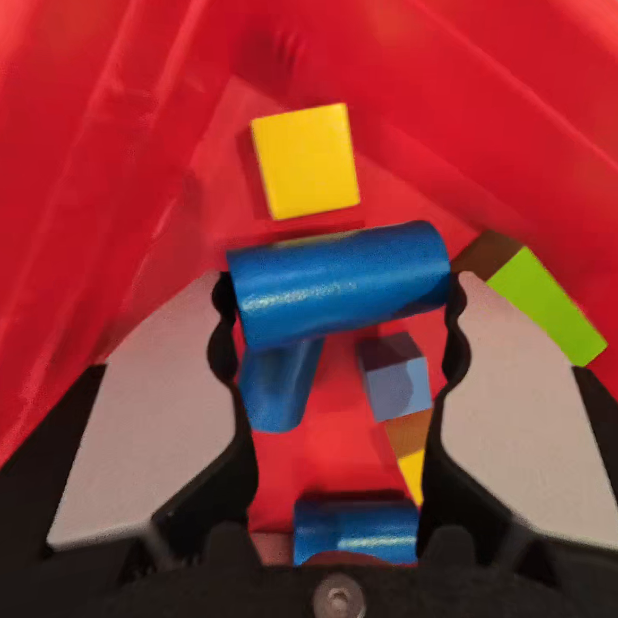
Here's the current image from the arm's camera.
I need to know: is pixel [507, 481] nearer the camera than pixel [453, 360] is?

yes

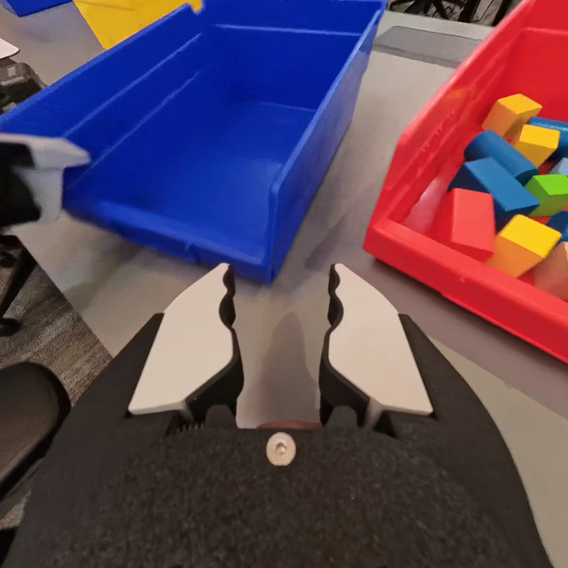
I need to know: is pixel [543, 72] nearer the camera than pixel [384, 250] is?

no

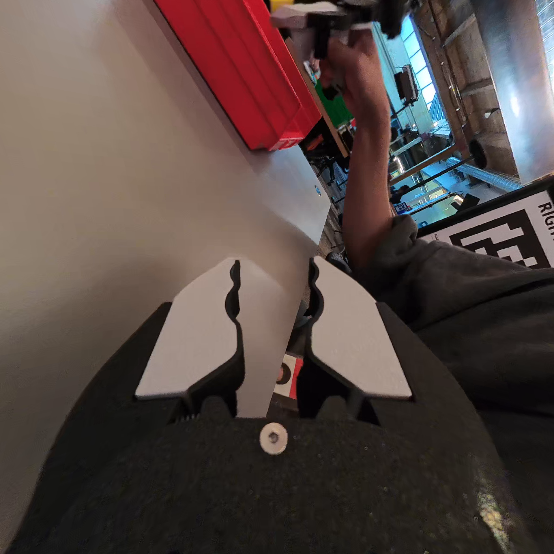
I need to know: is pixel [117, 11] nearer the camera than pixel [496, 50] is?

yes

